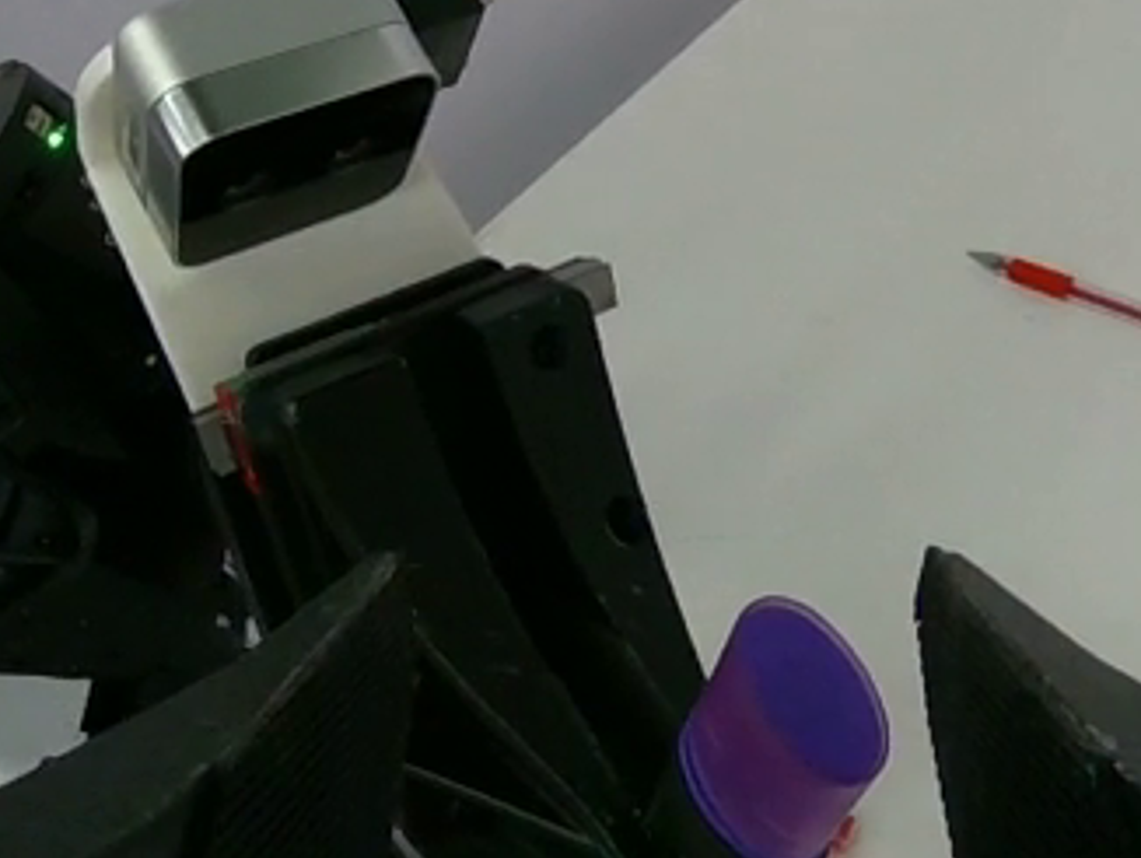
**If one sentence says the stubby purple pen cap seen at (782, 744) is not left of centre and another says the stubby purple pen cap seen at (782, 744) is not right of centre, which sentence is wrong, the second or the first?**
The second

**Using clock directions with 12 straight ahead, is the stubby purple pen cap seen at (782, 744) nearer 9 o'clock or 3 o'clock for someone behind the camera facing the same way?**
3 o'clock

